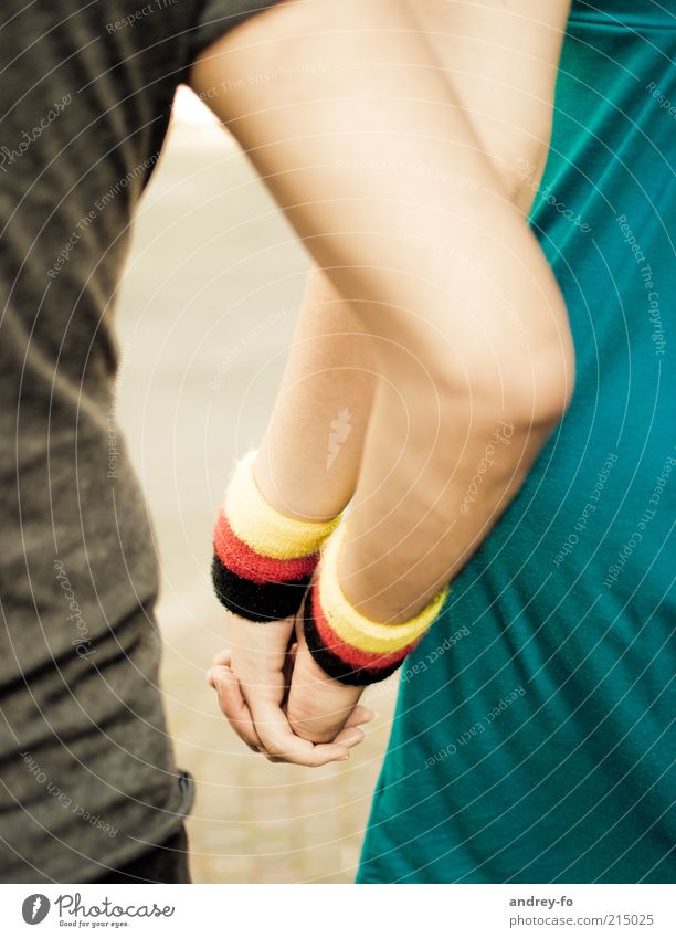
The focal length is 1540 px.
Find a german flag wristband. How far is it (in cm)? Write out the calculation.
Position in the image: (262, 551)
Edge pixels: (244, 456), (275, 620)
Size in pixels = sqrt((275 - 244)^2 + (620 - 456)^2) = 167 px
Physical size ≈ 9.0 cm
Depth = focal length * physical size / size in pixels = 1540 * 9.0 / 167 = 83.0 cm
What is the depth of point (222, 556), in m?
0.842
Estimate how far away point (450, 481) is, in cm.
66.4
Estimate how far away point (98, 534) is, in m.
0.677
